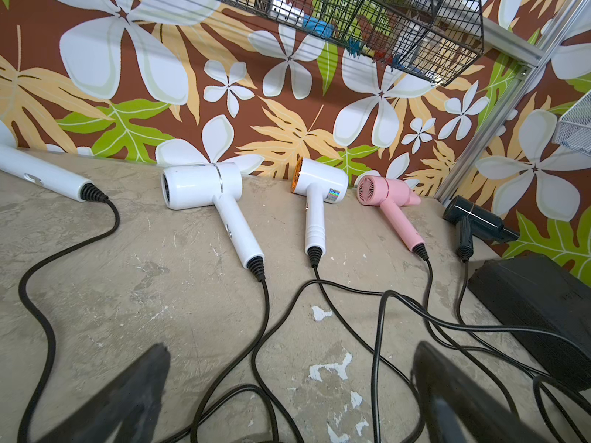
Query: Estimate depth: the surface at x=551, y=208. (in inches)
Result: ~23.4in
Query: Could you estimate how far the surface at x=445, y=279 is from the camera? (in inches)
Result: ~19.0in
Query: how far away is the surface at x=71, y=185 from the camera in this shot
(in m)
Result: ~0.342m
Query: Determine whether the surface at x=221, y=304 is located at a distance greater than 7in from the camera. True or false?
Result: true
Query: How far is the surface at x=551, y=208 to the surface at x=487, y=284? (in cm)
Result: ~32.8cm
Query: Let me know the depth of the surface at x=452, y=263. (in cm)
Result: ~53.2cm
